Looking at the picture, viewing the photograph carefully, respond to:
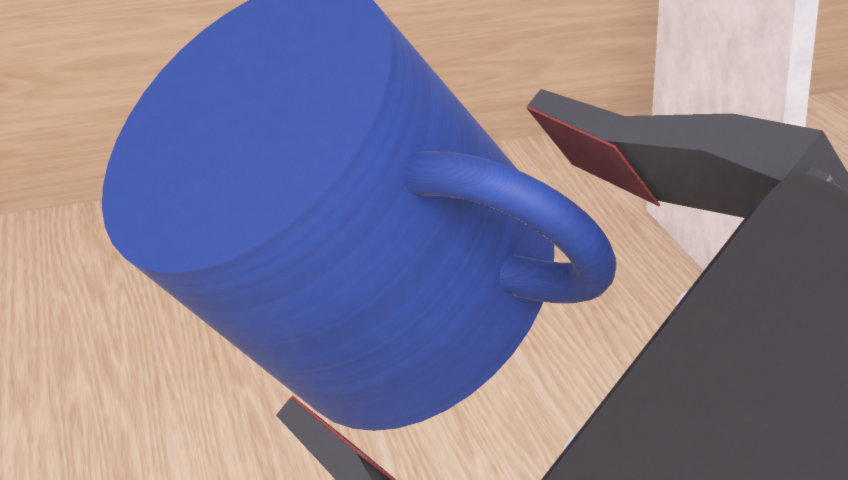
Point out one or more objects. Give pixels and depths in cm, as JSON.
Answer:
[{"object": "mug", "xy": [341, 213], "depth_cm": 32.8}]

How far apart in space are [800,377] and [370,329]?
128mm

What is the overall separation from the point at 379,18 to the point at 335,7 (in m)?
0.02

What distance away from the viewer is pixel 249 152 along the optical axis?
34.5cm

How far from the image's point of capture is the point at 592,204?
118.36 inches

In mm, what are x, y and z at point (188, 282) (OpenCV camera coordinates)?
(-53, 10, 338)

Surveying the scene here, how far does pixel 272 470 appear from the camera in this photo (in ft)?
7.07

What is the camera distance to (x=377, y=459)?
7.144 ft

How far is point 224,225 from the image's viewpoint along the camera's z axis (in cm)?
33.5

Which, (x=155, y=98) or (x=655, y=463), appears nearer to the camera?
(x=655, y=463)

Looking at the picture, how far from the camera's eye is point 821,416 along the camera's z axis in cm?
24.1

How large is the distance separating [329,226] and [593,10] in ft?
9.91

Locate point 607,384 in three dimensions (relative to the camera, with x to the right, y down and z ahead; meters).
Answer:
(0.290, 0.229, 2.366)

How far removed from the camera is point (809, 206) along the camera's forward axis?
0.27 metres

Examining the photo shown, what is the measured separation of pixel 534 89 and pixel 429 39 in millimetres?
287

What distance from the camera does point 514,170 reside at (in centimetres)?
32.6

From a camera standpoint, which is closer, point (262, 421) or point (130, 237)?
point (130, 237)

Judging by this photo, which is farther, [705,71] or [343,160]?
[705,71]
